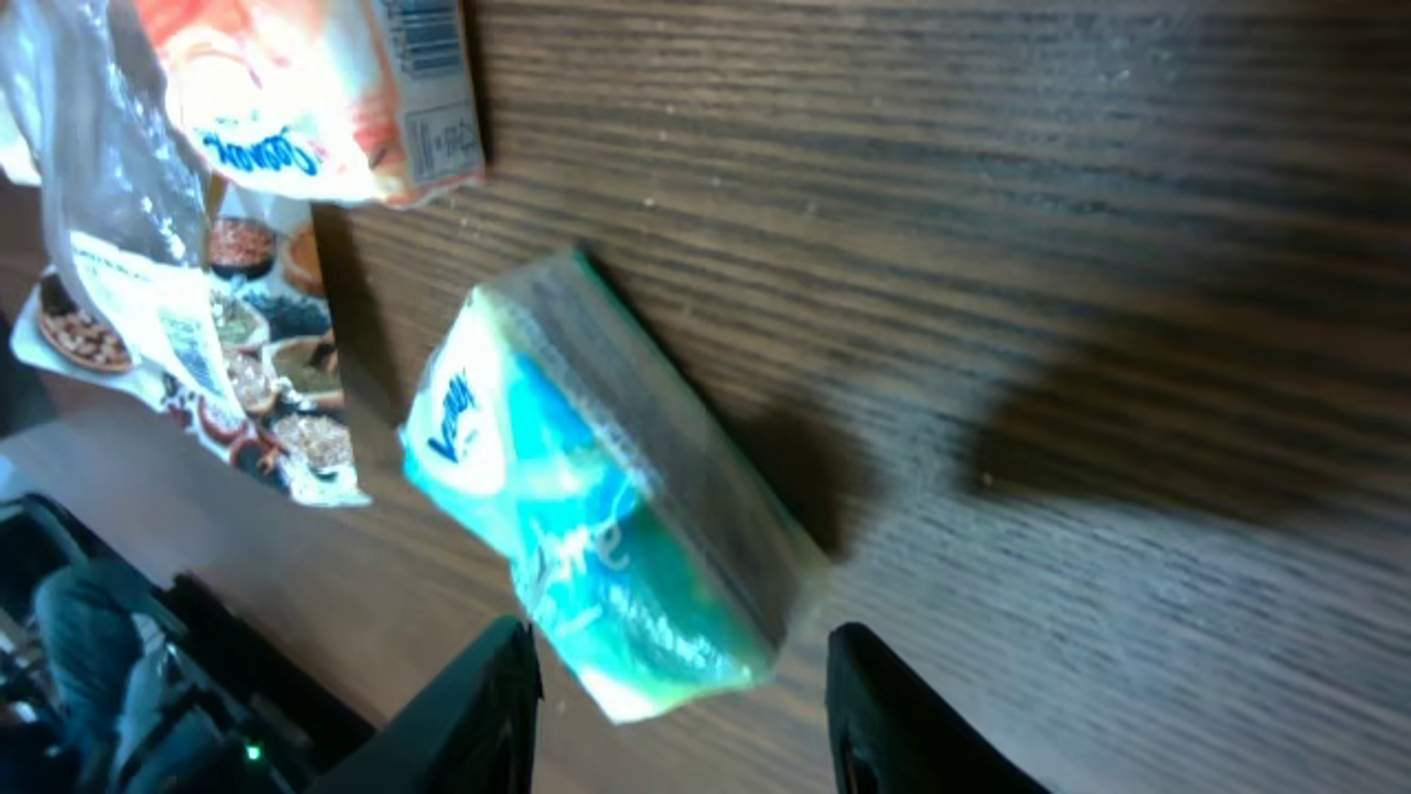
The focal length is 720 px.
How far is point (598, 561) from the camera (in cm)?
10.9
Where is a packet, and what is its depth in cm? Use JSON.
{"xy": [569, 451], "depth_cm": 10.7}
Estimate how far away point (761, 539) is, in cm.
11.5
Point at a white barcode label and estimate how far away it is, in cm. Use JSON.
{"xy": [148, 296], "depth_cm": 16.1}
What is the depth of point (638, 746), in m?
0.193
